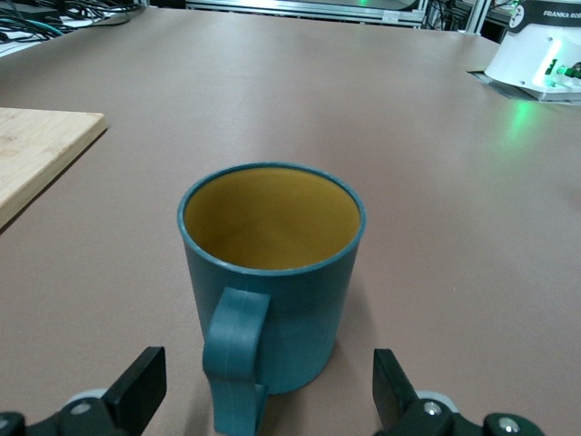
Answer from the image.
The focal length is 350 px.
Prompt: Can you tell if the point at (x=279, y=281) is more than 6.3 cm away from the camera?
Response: Yes

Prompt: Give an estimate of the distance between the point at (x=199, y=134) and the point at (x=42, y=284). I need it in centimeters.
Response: 25.4 cm

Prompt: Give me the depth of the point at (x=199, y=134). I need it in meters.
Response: 0.429 m

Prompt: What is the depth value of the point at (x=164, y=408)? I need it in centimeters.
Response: 17.3 cm

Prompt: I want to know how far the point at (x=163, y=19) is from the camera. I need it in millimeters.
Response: 1061 mm

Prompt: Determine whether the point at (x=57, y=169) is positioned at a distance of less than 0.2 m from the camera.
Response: No

